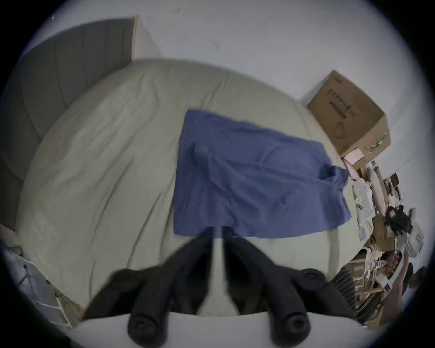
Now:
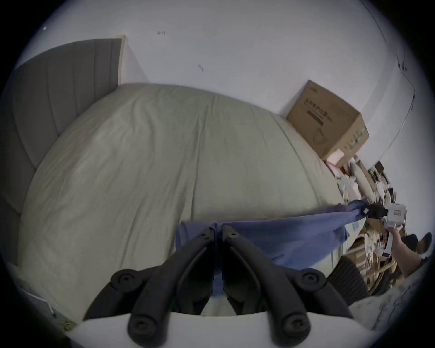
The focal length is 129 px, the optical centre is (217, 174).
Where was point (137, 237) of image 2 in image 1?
[115, 204]
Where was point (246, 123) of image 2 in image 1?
[261, 102]
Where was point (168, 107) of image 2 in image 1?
[178, 79]
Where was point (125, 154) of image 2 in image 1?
[122, 120]
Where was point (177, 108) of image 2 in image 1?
[187, 81]
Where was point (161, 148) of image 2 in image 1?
[160, 116]
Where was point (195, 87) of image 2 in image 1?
[211, 64]
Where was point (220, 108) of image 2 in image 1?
[234, 84]
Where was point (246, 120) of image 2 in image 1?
[261, 99]
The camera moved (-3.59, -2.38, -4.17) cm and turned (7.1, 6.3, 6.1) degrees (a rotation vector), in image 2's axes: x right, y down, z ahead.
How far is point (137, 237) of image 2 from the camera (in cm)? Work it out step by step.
Same point in image 1: (115, 204)
Lens distortion: too large to triangulate
Depth by eye ~ 17.5 cm
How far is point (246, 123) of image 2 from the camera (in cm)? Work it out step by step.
Same point in image 1: (261, 102)
Lens distortion: too large to triangulate
Depth by eye ~ 60.7 cm
